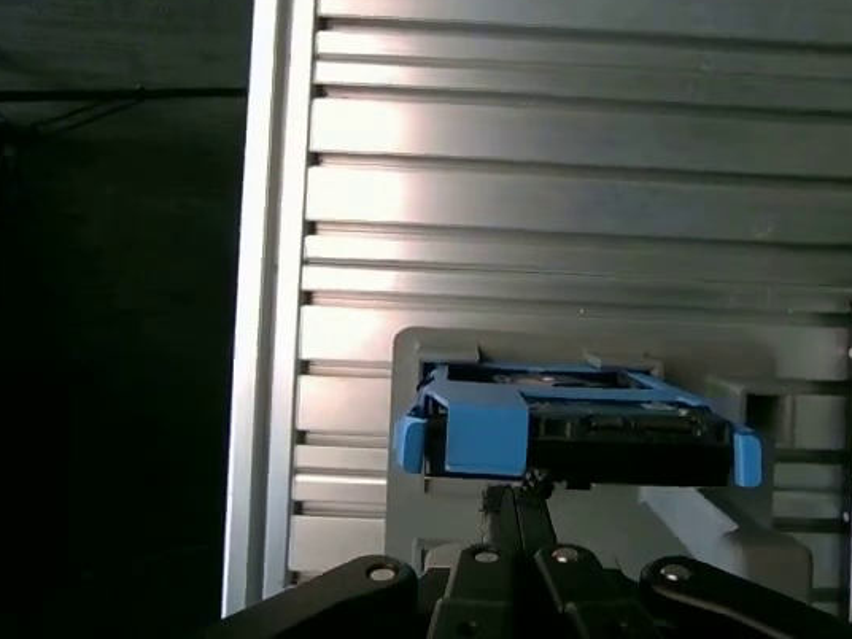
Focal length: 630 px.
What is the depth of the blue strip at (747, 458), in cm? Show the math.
Physical size ≈ 1.8 cm
Edge pixels: (746, 427), (749, 486)
Size in pixels = √((749 - 746)² + (486 - 427)²) = 59 px
Depth = focal length · physical size / size in pixels = 630 · 1.8 / 59 = 19.2 cm
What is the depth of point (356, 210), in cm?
35.9
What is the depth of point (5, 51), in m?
1.149
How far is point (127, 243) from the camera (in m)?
1.134
